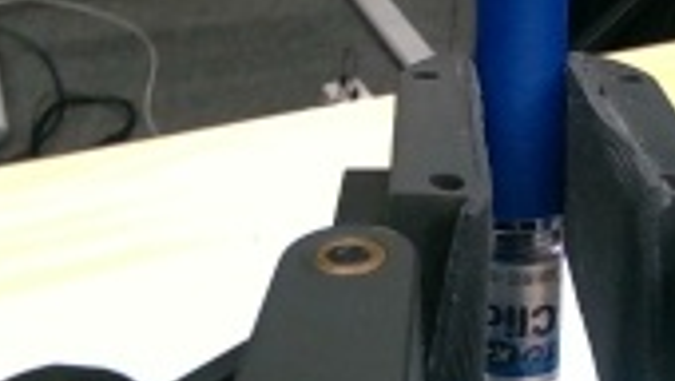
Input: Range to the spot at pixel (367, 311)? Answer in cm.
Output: 6.6 cm
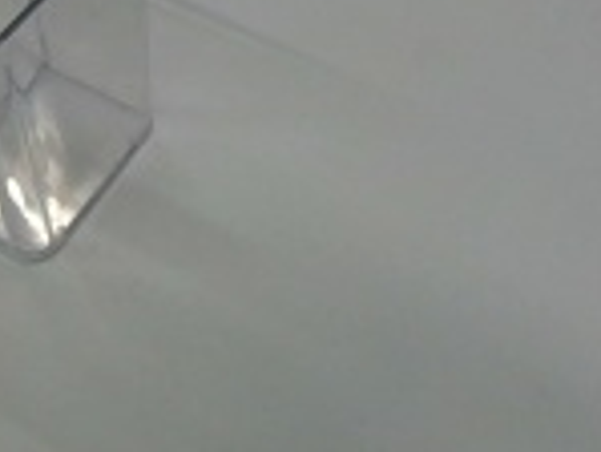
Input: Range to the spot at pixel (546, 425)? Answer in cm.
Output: 22.6 cm
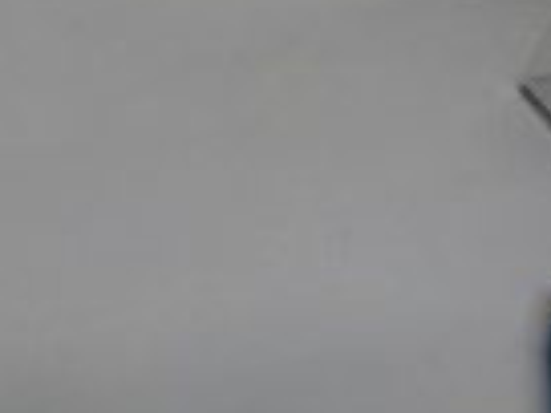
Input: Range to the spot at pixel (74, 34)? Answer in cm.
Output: 26.6 cm
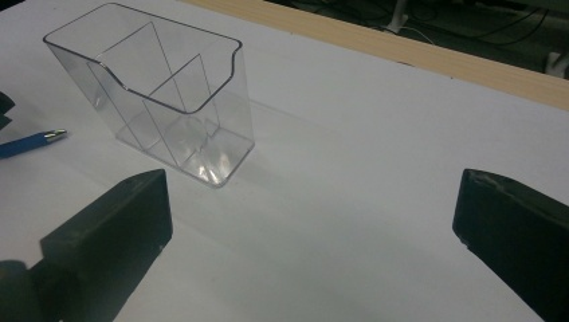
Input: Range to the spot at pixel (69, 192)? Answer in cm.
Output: 24.0 cm
